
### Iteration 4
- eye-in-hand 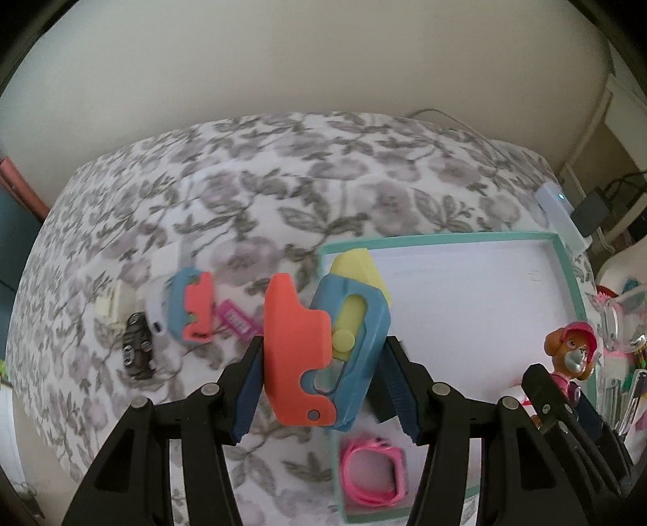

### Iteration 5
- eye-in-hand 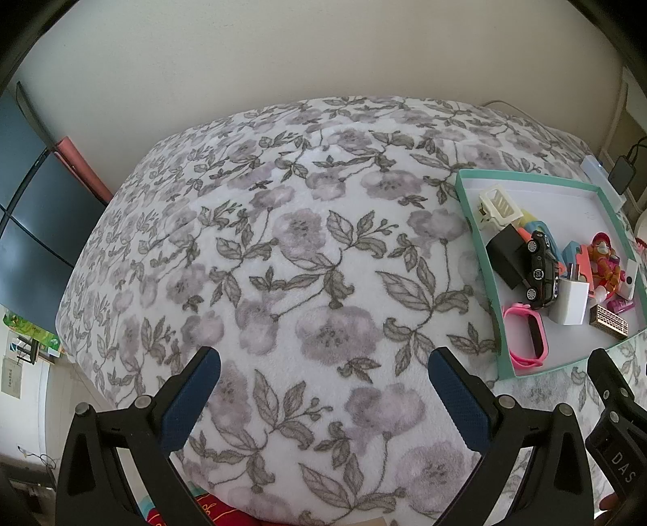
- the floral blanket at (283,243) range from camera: 11in
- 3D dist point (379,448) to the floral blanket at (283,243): 9in
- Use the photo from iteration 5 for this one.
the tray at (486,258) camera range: 8in
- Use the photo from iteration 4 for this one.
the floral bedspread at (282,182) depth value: 11in
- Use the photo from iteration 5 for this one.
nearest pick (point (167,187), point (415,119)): Point (415,119)
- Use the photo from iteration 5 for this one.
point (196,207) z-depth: 14in
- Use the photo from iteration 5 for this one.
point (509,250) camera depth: 7in
